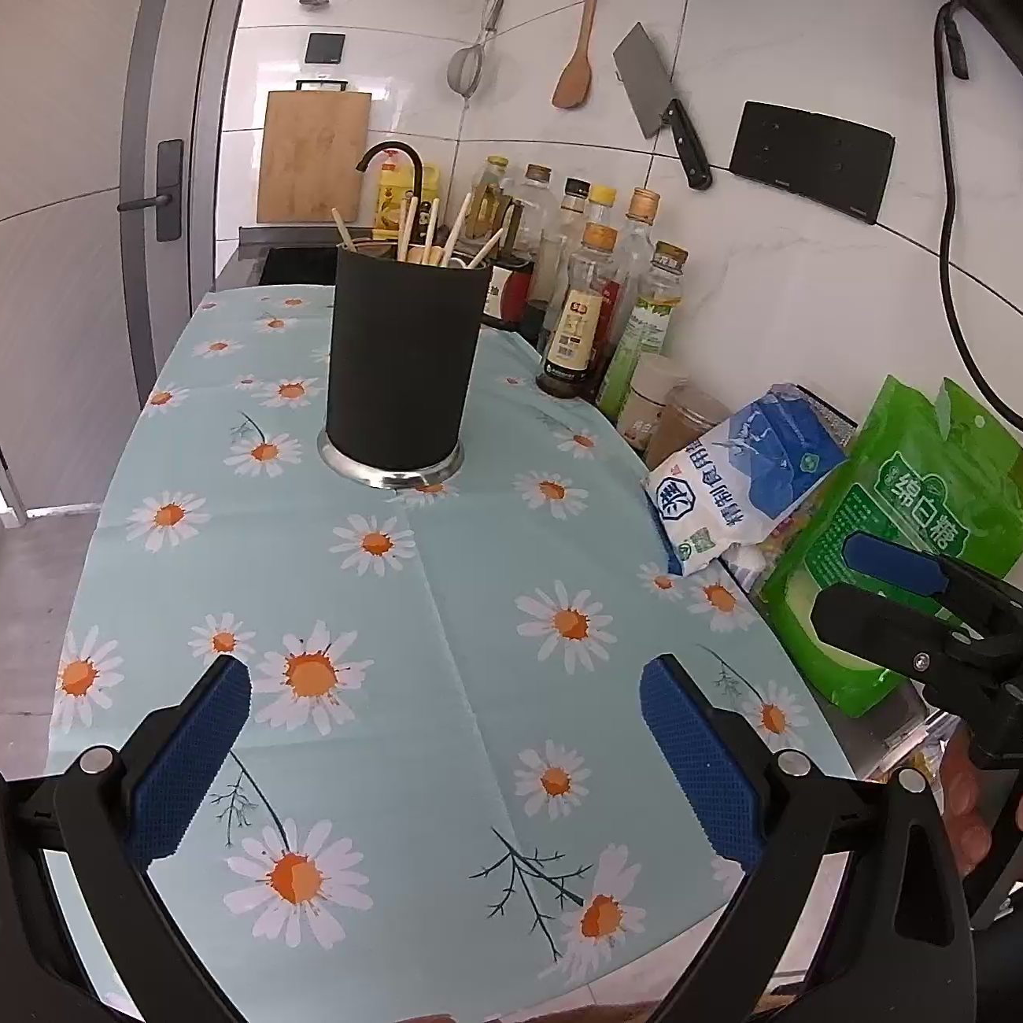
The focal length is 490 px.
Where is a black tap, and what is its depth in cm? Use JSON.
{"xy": [417, 164], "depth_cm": 86.3}
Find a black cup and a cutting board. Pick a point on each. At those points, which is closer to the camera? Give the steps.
Black cup: at (404, 321), depth ≈ 28.1 cm
Cutting board: at (312, 133), depth ≈ 84.1 cm
Comparison: 28.1 < 84.1
Closer to the camera: black cup
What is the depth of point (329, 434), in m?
0.37
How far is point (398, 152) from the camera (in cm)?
91.7
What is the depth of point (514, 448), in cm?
42.8
